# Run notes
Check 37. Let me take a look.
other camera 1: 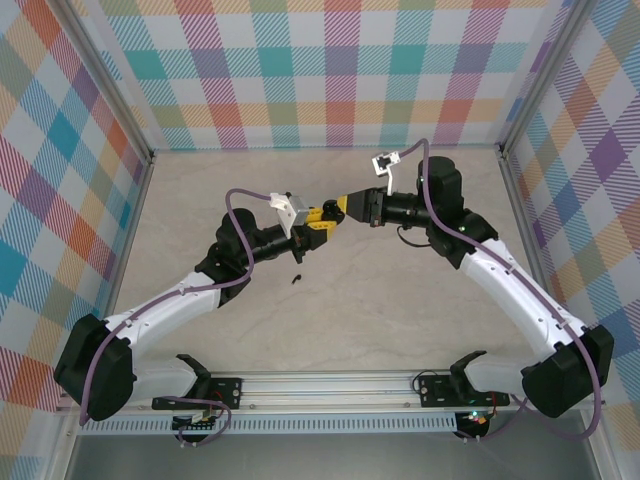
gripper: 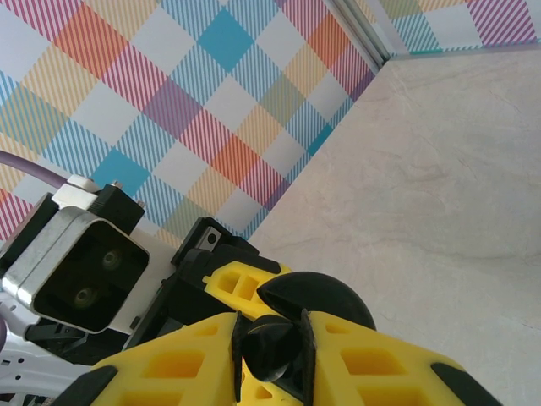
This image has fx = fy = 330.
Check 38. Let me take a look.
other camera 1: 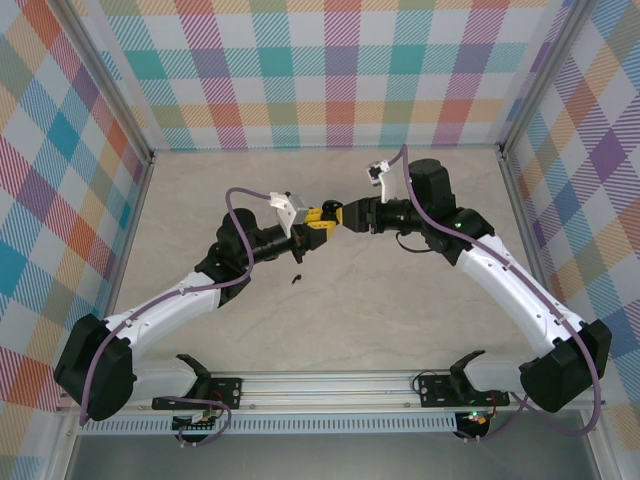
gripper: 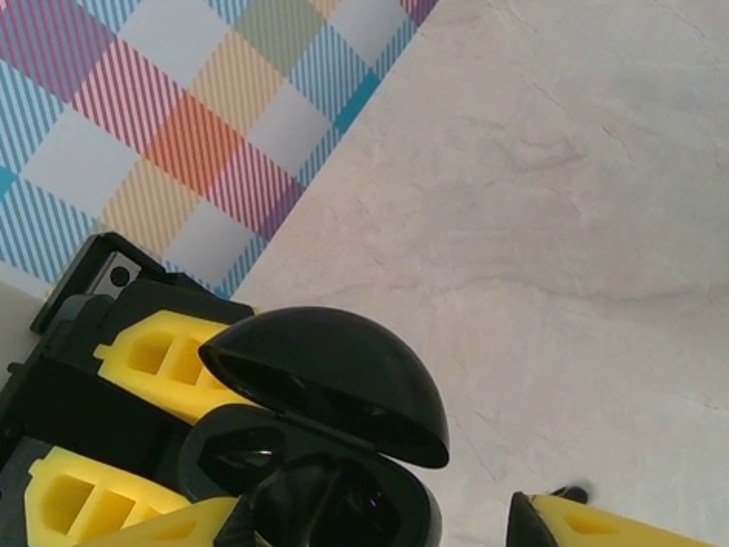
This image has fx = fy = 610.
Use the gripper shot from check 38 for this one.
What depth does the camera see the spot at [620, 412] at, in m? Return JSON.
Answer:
{"value_m": 0.375}
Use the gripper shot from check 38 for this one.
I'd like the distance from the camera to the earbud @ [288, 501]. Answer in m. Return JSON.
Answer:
{"value_m": 0.099}
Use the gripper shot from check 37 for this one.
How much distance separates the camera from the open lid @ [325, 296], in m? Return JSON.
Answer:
{"value_m": 0.110}
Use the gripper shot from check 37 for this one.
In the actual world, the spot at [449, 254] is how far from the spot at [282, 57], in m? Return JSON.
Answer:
{"value_m": 0.531}
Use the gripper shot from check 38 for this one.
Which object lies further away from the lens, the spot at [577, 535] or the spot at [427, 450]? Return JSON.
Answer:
{"value": "spot at [427, 450]"}
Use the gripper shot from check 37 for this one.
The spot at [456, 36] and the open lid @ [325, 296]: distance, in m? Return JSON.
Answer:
{"value_m": 0.703}
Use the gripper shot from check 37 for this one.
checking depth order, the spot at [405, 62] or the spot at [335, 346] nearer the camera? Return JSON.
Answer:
{"value": "spot at [335, 346]"}
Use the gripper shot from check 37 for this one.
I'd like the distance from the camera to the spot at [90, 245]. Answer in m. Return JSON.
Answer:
{"value_m": 0.133}
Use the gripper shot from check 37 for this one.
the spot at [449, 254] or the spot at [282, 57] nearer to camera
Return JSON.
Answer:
{"value": "spot at [449, 254]"}
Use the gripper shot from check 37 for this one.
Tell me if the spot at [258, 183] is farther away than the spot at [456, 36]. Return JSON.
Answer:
{"value": true}
